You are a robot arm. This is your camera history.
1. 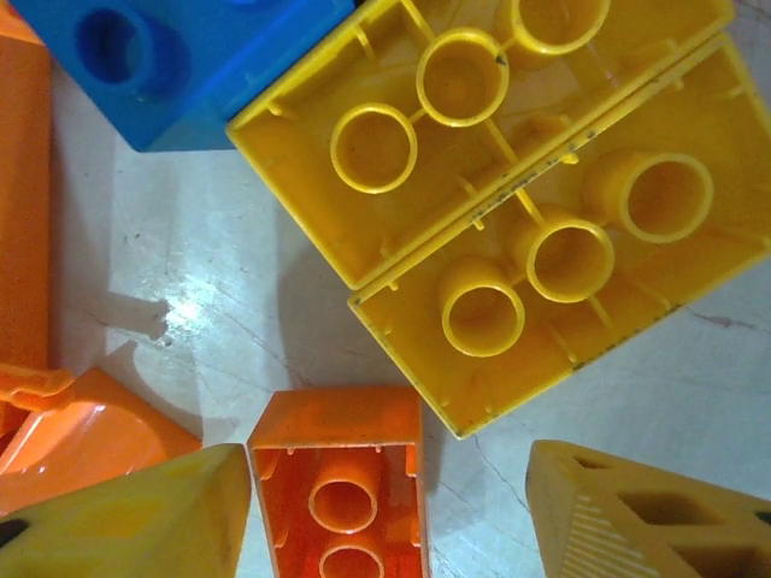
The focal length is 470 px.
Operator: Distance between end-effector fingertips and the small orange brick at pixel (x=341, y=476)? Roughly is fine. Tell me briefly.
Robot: Looks like 10 millimetres.
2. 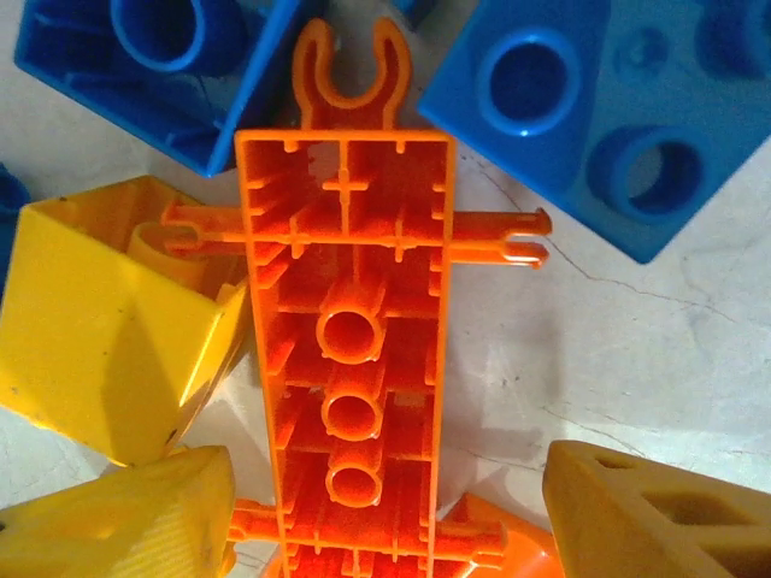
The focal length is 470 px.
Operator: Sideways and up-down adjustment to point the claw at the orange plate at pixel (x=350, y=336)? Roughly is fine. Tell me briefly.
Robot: 6 millimetres to the left and 31 millimetres up.
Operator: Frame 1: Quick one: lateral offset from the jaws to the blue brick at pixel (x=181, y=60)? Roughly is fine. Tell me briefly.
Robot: Should be 24 millimetres to the left.
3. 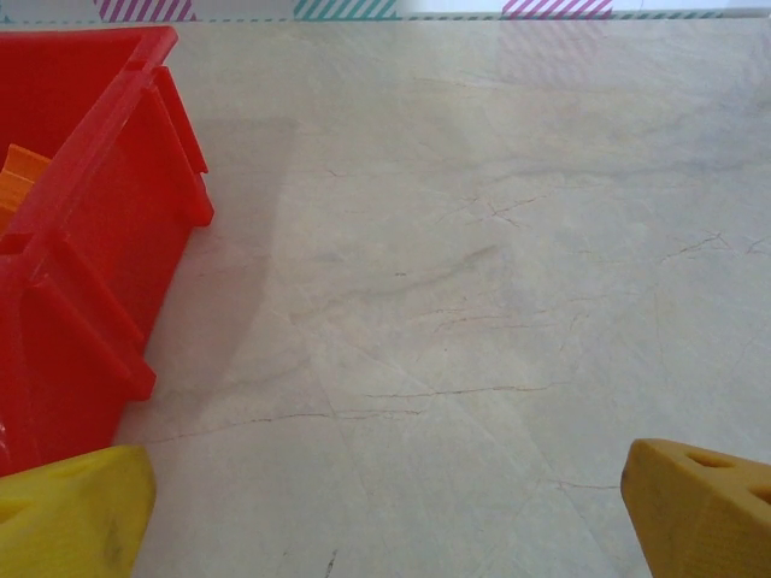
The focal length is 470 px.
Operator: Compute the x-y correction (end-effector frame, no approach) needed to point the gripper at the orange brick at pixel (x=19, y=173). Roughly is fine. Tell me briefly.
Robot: Correction is 142 millimetres to the left and 33 millimetres up.
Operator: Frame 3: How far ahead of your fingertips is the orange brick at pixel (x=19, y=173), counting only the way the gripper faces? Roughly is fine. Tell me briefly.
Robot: It's 115 millimetres.
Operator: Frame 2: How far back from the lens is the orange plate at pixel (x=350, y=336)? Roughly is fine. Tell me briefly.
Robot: 79 millimetres.
